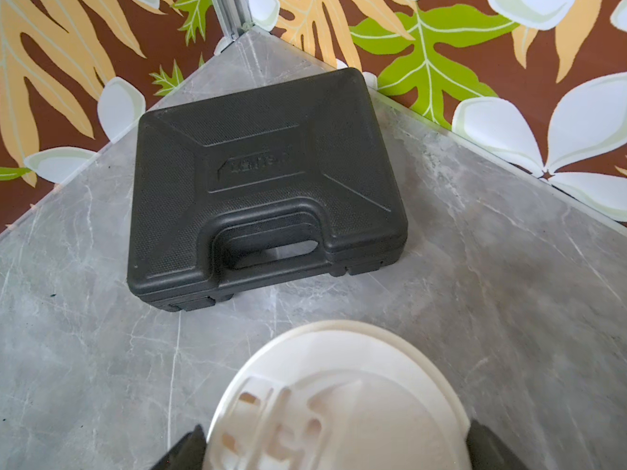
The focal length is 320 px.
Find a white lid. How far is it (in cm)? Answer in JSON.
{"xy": [338, 456], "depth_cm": 9.4}
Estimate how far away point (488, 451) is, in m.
0.09
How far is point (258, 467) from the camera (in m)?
0.09
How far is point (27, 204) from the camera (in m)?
0.42
